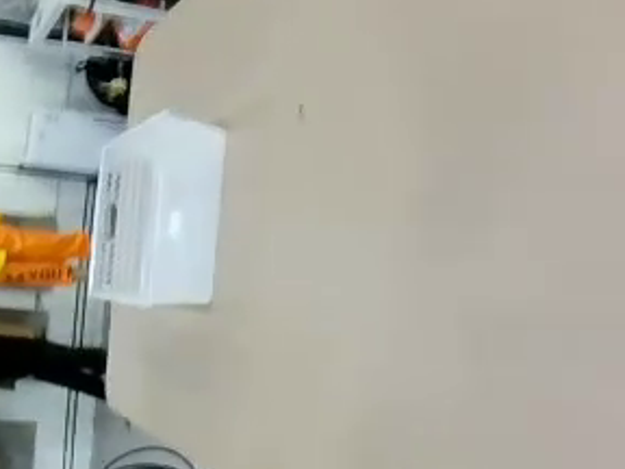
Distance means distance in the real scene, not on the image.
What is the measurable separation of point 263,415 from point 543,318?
353mm

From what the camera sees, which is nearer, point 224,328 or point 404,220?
point 404,220

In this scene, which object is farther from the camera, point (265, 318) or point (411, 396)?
point (265, 318)

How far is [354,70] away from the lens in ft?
2.10

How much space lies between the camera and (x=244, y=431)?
74.7 centimetres

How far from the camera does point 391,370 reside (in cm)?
55.5

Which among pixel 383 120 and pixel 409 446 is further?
pixel 383 120

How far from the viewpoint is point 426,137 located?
0.55 metres

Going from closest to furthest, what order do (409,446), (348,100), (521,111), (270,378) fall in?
(521,111), (409,446), (348,100), (270,378)

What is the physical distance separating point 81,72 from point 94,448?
7.086 feet

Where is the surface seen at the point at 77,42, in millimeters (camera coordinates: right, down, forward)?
(-1122, -951, 3653)

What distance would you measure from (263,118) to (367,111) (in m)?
0.19

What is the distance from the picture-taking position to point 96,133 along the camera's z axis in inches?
162.92

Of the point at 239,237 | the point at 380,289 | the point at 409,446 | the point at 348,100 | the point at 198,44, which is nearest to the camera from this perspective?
the point at 409,446

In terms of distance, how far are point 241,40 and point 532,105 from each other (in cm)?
46.4

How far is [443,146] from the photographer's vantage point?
53.0 centimetres

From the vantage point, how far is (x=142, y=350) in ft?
3.45

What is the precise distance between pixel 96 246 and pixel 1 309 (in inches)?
131.19

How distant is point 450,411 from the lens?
0.49 metres

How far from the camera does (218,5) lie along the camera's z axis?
0.93 metres

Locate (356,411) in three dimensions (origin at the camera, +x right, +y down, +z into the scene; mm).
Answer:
(35, 132, 583)

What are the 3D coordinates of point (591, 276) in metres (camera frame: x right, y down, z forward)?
(0.150, 0.021, 0.406)

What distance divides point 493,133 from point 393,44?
0.467ft
